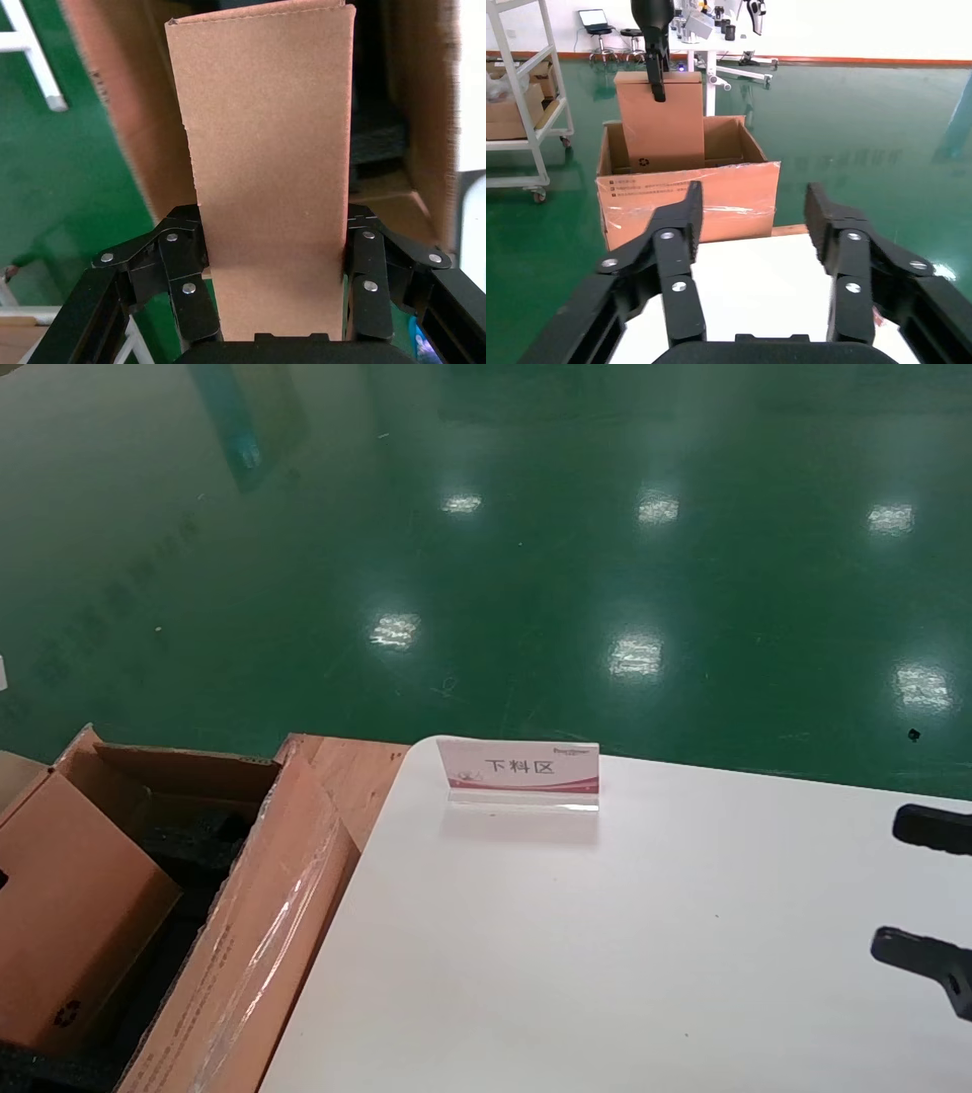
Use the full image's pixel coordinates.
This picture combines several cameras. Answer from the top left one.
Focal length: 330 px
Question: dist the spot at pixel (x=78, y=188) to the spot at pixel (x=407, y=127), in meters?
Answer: 1.596 m or so.

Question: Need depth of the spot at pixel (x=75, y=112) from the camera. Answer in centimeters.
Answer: Close to 142.8 cm.

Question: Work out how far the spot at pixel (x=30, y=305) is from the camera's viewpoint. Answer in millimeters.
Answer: 2195 mm, roughly.

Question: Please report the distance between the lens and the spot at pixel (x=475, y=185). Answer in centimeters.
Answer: The spot at pixel (x=475, y=185) sits about 79.8 cm away.

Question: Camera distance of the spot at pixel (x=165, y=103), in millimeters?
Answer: Maybe 410 mm.

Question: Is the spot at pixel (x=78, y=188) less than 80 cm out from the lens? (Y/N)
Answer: N

